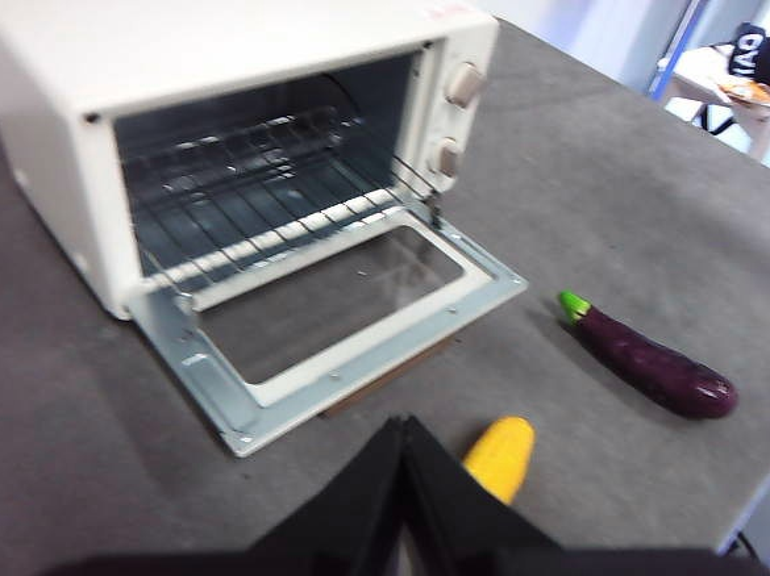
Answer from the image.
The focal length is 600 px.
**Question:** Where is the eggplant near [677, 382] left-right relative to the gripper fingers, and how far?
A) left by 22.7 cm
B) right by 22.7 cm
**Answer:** B)

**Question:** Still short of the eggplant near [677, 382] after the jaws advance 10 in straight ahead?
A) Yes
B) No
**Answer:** A)

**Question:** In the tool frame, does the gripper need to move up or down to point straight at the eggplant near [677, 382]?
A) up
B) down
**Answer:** B)

